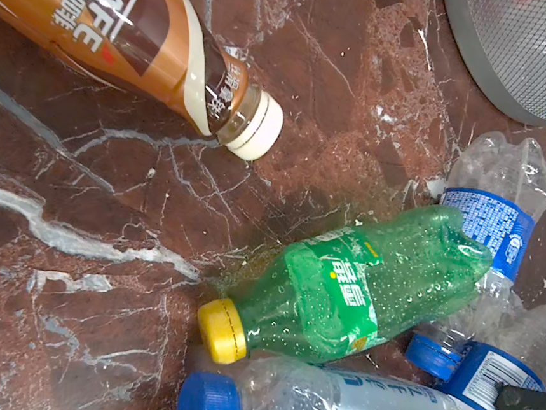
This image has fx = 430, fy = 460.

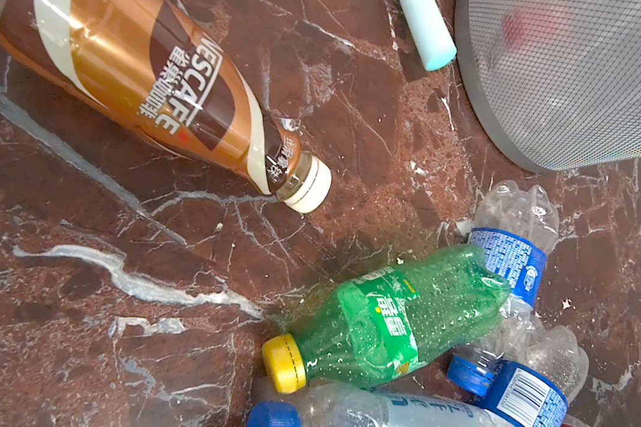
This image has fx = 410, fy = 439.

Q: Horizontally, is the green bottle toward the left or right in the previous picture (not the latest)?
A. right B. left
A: A
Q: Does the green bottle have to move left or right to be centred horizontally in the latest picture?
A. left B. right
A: A
